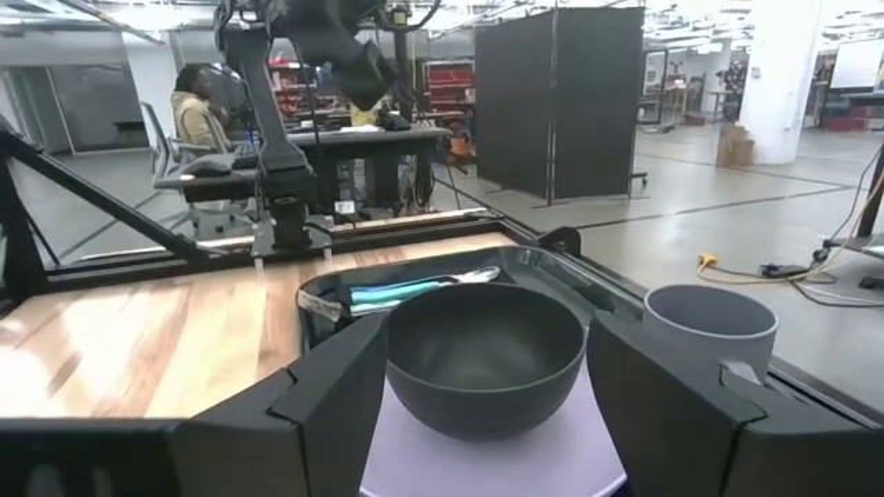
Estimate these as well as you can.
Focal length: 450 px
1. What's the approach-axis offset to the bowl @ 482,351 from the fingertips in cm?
about 22.7 cm
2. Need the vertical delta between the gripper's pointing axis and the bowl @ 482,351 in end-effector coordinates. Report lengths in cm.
15.4 cm down
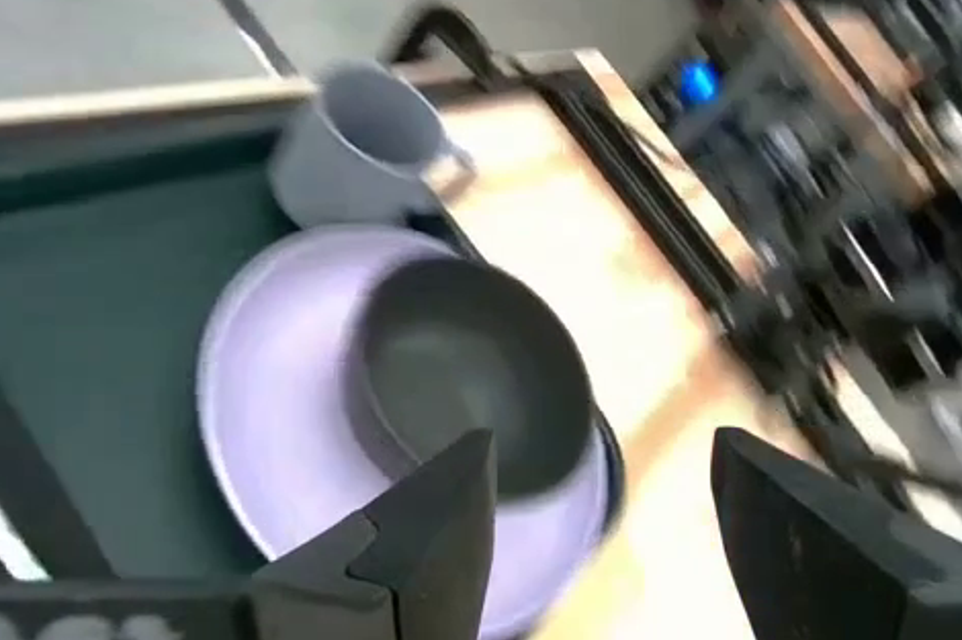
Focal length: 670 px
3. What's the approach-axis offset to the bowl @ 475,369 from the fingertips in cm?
about 29.2 cm
